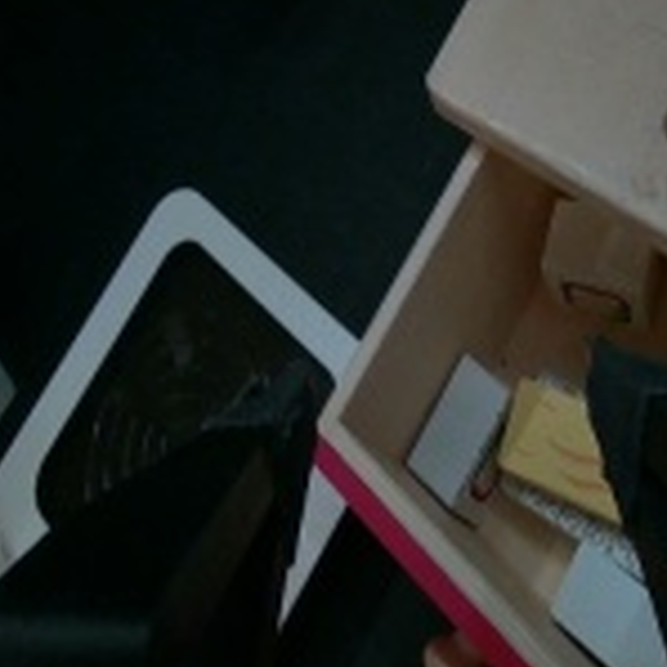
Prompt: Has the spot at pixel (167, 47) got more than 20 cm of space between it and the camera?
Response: Yes.

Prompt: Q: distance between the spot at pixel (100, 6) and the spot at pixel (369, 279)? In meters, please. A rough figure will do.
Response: 0.29 m.

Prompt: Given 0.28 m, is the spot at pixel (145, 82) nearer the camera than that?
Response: No.

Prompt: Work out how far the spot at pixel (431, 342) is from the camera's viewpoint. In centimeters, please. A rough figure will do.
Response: 26 cm.

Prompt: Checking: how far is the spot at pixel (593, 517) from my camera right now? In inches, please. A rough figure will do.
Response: 10 in.

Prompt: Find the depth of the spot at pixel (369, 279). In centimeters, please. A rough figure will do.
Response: 36 cm.

